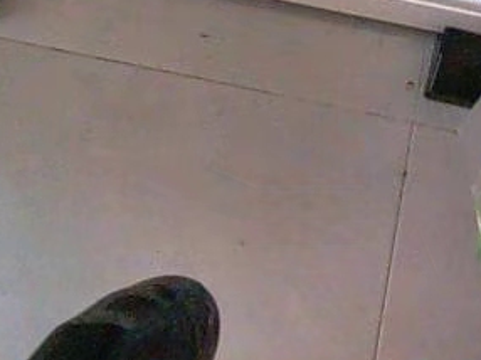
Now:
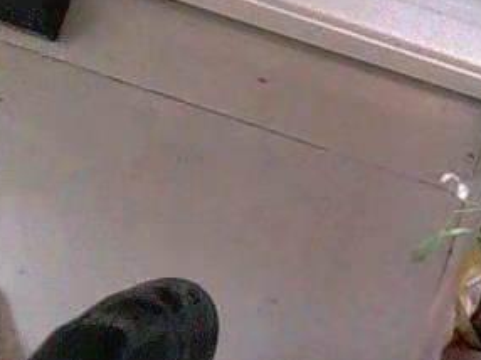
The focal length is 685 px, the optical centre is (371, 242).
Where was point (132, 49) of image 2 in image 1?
[70, 20]
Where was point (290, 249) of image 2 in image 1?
[252, 193]
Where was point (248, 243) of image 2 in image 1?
[210, 192]
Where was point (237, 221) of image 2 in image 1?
[197, 172]
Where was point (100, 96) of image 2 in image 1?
[44, 68]
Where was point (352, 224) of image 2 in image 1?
[308, 162]
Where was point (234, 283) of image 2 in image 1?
[202, 232]
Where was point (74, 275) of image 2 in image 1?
[42, 245]
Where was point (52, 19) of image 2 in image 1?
out of view
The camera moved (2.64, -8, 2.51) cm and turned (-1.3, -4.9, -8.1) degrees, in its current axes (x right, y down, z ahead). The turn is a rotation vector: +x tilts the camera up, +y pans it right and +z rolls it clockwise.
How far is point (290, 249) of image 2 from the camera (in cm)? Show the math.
In image 1: (252, 193)
Lens distortion: small
With the camera's turn undone = (252, 193) rotated by (1.3, 4.9, 8.1) degrees = (320, 166)
Disparity in y = 166 − 249 = -83 px
Pixels from centre = 166 − 242 = -76 px
Depth = (focal length × move down − pixels from centre × move ahead) ÷ disparity = (685 × (-8) − (-76) × 2.51) ÷ (-83) = (-5480 − (-190.76)) ÷ (-83) = -5289.24 ÷ (-83) = 63.7 cm
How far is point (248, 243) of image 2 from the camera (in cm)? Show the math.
In image 1: (210, 192)
Lens distortion: small
With the camera's turn undone = (210, 192) rotated by (1.3, 4.9, 8.1) degrees = (280, 159)
Disparity in y = 159 − 243 = -84 px
Pixels from centre = 159 − 242 = -83 px
Depth = (focal length × move down − pixels from centre × move ahead) ÷ disparity = (685 × (-8) − (-83) × 2.51) ÷ (-84) = (-5480 − (-208.33)) ÷ (-84) = -5271.67 ÷ (-84) = 62.8 cm
